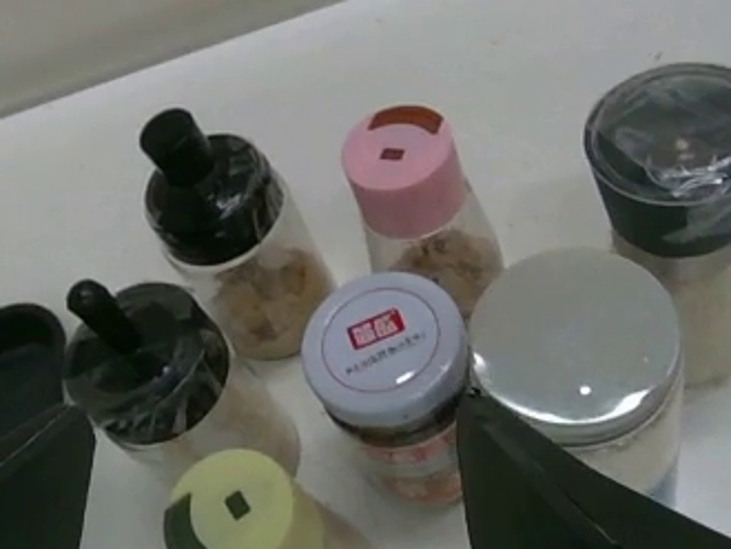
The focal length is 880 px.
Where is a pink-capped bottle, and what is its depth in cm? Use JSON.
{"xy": [426, 224], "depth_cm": 36.0}
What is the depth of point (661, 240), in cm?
29.5
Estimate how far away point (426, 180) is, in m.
0.342
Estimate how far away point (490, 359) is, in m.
0.241
